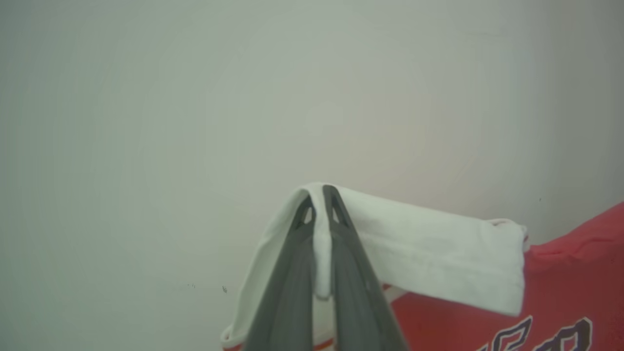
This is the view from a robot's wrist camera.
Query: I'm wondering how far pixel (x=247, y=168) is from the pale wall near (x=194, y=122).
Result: Roughly 0.067 m in a straight line.
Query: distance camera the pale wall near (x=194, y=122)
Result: Estimated at 0.230 m.
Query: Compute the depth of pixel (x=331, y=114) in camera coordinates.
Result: Its depth is about 0.273 m.
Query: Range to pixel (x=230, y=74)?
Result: Close to 0.242 m.
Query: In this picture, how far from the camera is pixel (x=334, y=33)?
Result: I'd estimate 0.273 m.
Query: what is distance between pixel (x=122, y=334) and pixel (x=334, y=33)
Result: Roughly 0.384 m in a straight line.
